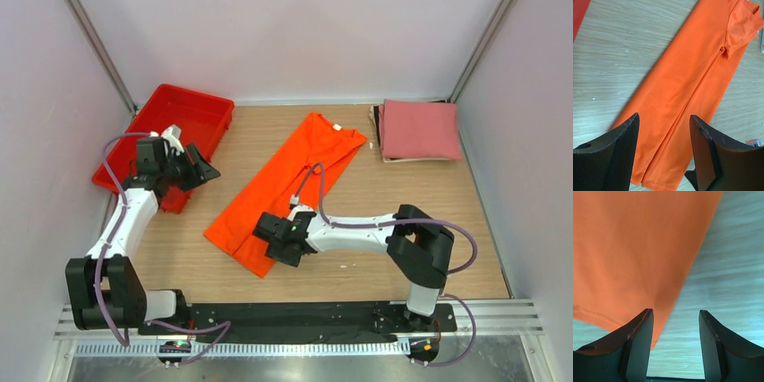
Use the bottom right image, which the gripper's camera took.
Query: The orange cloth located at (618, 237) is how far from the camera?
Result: Approx. 150 millimeters.
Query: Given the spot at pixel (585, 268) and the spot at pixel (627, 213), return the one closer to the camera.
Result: The spot at pixel (627, 213).
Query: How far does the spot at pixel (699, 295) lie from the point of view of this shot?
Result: Approx. 158 millimeters.
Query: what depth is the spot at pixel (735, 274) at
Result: Approx. 139 millimeters.
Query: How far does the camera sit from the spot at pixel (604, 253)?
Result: Approx. 162 millimeters.
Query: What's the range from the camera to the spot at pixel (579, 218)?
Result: Approx. 152 millimeters.
